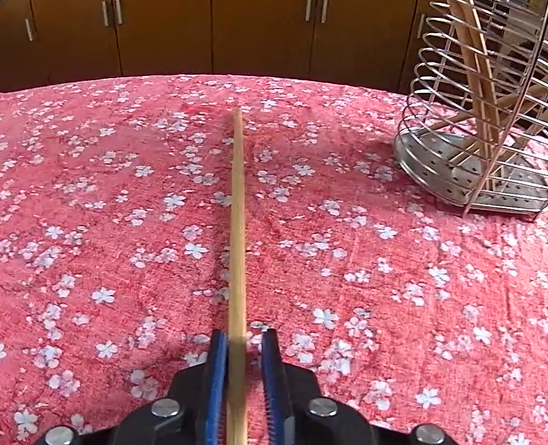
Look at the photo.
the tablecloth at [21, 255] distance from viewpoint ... 0.14m
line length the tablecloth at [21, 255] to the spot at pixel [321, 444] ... 0.16m
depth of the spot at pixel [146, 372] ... 0.11m
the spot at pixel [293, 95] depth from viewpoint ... 0.28m
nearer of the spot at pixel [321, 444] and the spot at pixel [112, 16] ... The spot at pixel [321, 444]
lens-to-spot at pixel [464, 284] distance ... 0.16m
